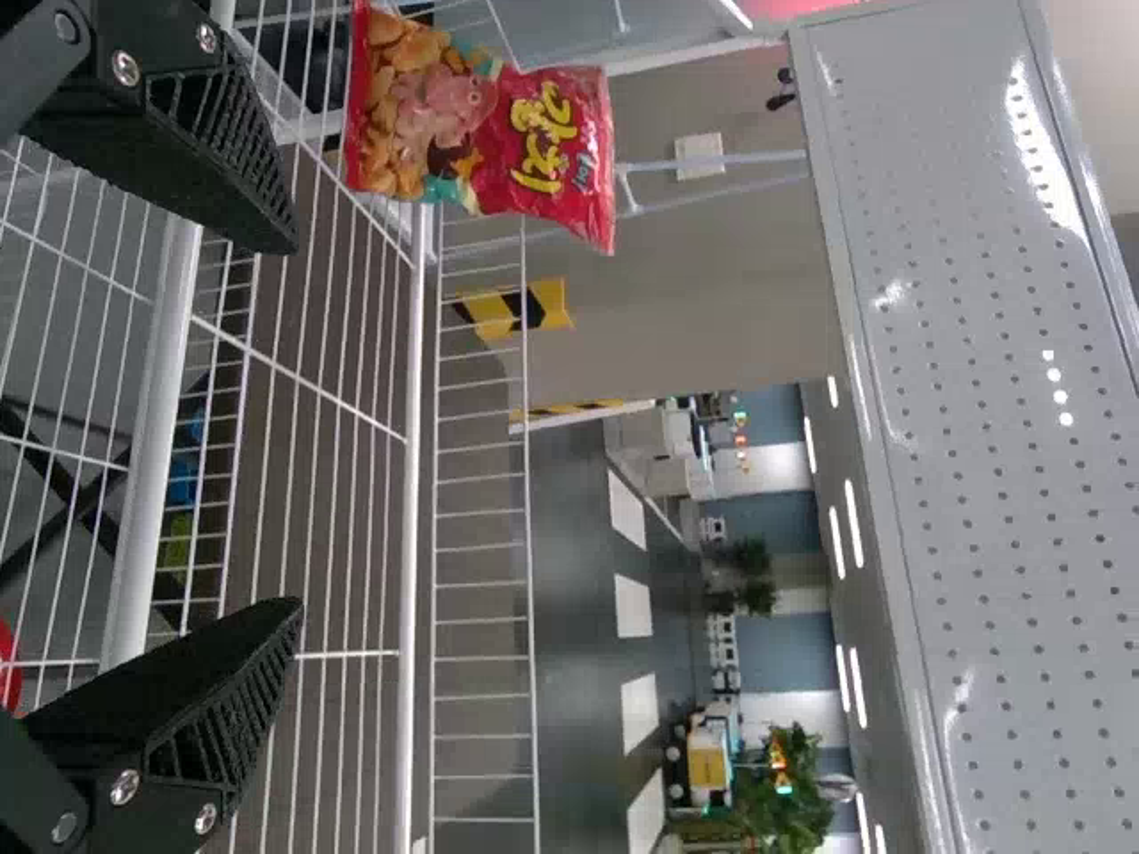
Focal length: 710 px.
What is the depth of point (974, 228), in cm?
51.6
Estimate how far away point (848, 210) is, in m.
0.542
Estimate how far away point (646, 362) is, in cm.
209.1
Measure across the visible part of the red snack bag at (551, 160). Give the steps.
Actual size ≈ 11.0 cm
Endpoints: (484, 160), (613, 160)
Size in the image = 613 − 484 = 129 px
